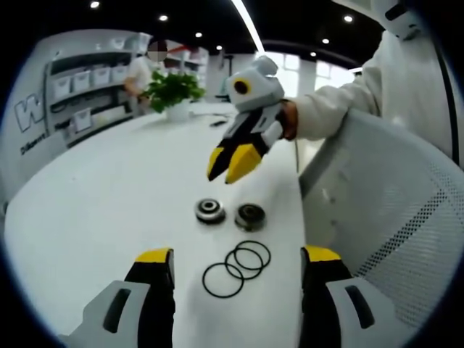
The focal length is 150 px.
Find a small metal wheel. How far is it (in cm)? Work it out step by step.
Location: (210, 212)
Edges: (195, 211), (225, 211)
Size in pixels = 225 - 195 = 30 px
Real size ≈ 4.1 cm
Depth = focal length × real size / size in pixels = 150 × 4.1 / 30 = 20.5 cm
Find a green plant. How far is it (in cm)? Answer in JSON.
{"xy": [167, 90], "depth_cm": 64.7}
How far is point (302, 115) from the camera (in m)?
0.23
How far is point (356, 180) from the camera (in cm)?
18.7
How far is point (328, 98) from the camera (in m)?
0.23
